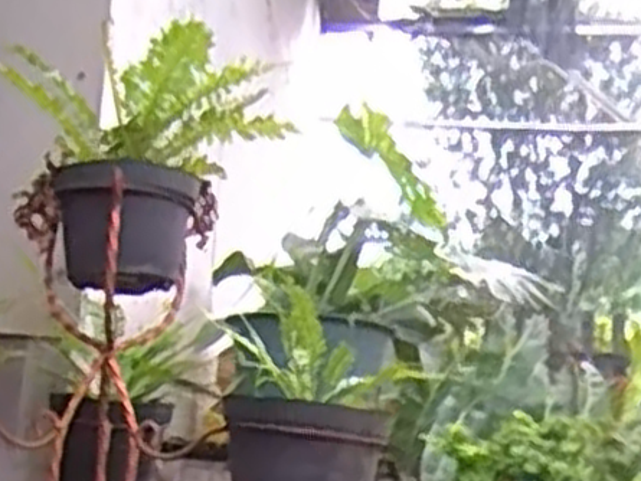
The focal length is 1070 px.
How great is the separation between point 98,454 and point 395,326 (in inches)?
32.48

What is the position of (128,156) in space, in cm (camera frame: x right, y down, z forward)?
(-22.6, -10.0, 125.6)

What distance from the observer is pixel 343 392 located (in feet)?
3.779

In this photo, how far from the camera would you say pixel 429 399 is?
8.463 ft

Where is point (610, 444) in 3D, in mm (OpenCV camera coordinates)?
(472, 335, 1810)

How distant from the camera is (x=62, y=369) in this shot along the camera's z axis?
4.728 ft

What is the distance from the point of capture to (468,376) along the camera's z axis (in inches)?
104.69

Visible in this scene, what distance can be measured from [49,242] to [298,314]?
0.322m

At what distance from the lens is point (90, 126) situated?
4.180ft

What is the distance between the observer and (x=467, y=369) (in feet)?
8.687

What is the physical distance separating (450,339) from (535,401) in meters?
0.301

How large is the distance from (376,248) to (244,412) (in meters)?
1.398

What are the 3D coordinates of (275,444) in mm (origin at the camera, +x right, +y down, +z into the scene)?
(-45, 207, 1085)

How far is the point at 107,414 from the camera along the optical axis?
127.6 cm

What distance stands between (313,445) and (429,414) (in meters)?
1.551

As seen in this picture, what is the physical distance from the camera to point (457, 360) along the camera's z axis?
262.7 cm

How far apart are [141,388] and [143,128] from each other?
398 millimetres

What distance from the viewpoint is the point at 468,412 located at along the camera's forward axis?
2657mm
